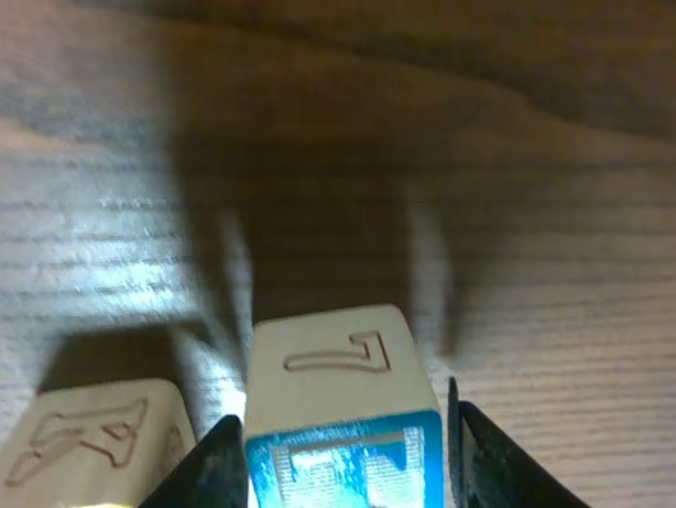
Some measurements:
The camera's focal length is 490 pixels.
**Estimate the distance between the fingertips and the yellow block at (82, 455).**
around 1.8 in

